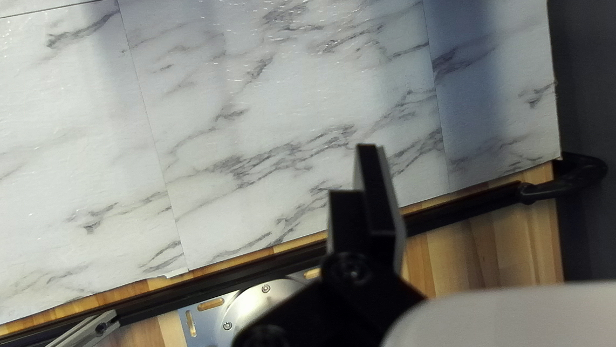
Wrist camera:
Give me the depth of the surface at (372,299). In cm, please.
9.9
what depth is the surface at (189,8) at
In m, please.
0.533
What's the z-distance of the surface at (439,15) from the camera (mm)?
610
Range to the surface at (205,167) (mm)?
568
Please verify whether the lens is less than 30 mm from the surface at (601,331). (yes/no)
No.
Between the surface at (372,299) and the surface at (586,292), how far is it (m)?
0.034
